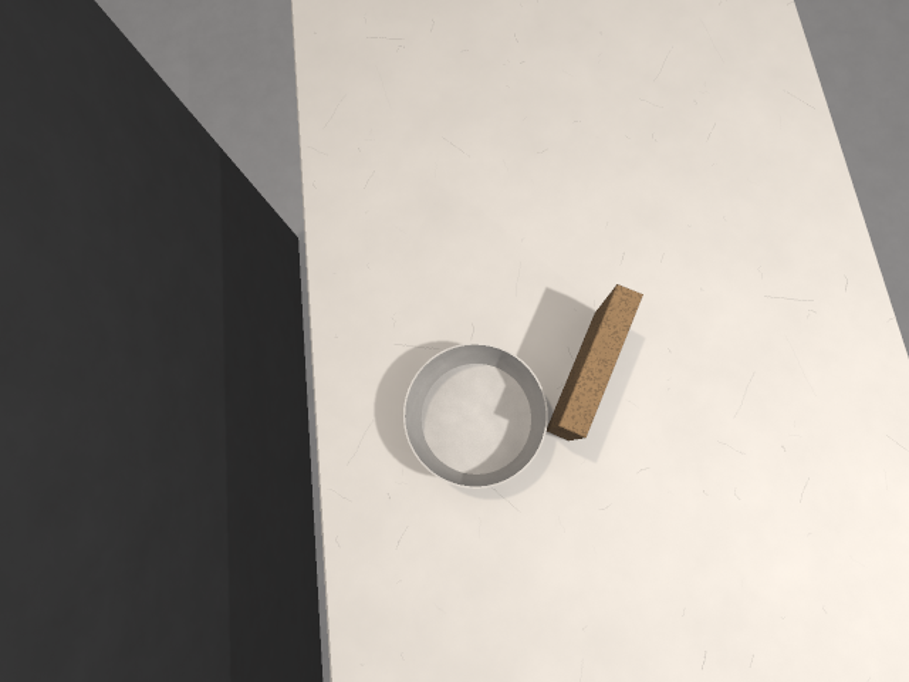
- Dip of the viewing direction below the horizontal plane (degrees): 77 degrees
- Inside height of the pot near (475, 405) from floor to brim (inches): 1.8 inches
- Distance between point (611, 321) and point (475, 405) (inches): 5.5 inches
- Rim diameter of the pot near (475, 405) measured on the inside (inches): 4.3 inches
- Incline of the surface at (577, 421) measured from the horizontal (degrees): 0 degrees
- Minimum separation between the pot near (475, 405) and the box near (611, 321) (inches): 0.2 inches
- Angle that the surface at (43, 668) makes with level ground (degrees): 90 degrees
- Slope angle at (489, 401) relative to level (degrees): 0 degrees
